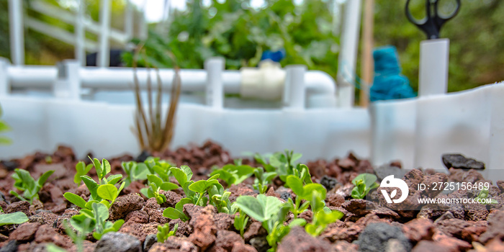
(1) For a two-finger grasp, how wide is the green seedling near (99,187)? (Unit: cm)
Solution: 4.5
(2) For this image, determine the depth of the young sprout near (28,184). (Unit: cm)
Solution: 39.4
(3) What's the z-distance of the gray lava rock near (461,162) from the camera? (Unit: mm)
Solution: 415
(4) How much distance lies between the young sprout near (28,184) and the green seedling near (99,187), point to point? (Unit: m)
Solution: 0.137
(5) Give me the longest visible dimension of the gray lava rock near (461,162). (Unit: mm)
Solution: 46
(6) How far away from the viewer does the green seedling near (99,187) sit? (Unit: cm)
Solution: 30.8
